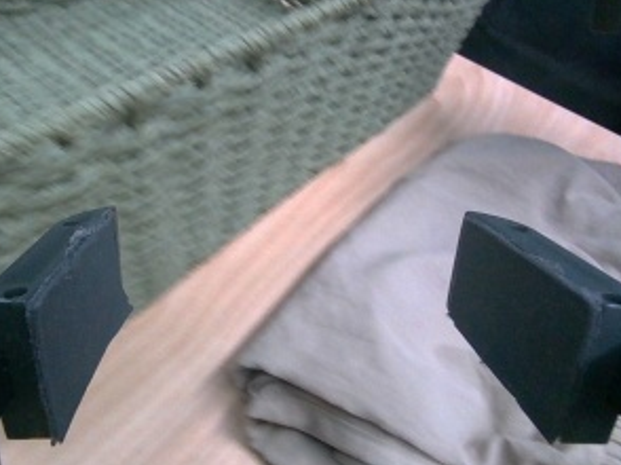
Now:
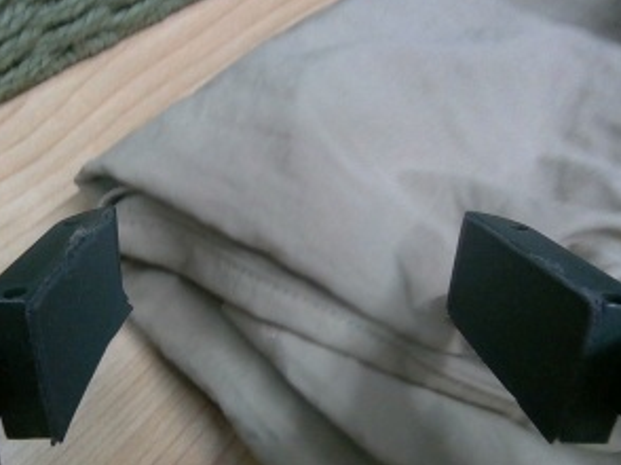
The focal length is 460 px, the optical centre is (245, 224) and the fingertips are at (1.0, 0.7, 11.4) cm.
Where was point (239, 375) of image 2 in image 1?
out of view
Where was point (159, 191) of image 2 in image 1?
[300, 382]
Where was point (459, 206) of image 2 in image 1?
[479, 374]
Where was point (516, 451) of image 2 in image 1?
out of view
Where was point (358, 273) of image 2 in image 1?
[432, 435]
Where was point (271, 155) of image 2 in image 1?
[364, 354]
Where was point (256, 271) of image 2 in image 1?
[367, 434]
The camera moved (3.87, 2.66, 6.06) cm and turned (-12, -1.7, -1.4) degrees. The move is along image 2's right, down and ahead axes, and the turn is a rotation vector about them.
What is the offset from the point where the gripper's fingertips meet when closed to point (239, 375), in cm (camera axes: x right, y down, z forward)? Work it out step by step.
Same point in image 1: out of view, so can't triangulate
Estimated depth: about 10.5 cm
Right of the camera = (x - centre x) * depth / focal length = (239 - 245) * 10.5 / 460 = -0.1 cm
Down from the camera = (y - centre y) * depth / focal length = (375 - 224) * 10.5 / 460 = 3.4 cm
Offset = (right, down, depth) - fingertips = (-0.1, 3.4, 10.5) - (1.0, 0.7, 11.4) = (-1.1, 2.7, -0.9) cm
Is that point where the fingertips would close? no
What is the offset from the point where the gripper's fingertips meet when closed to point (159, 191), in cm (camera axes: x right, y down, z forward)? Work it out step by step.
Same point in image 1: (300, 382)
Lens distortion: small
With the camera's turn undone = (300, 382) rotated by (12, 1.7, 1.4) degrees = (308, 282)
Disparity in x = 308 - 159 = 149 px
Pixels from centre = 308 - 245 = 63 px
Depth = (focal length * move right - pixels from centre * move ahead) / disparity = (460 * 3.87 - 63 * 6.06) / 149 = (1780.2 - 381.78) / 149 = 1398.42 / 149 = 9.4 cm
Right of the camera = (x - centre x) * depth / focal length = (159 - 245) * 9.4 / 460 = -1.8 cm
Down from the camera = (y - centre y) * depth / focal length = (191 - 224) * 9.4 / 460 = -0.7 cm
Offset = (right, down, depth) - fingertips = (-1.8, -0.7, 9.4) - (1.0, 0.7, 11.4) = (-2.8, -1.4, -2.0) cm
Is that point where the fingertips would close? no
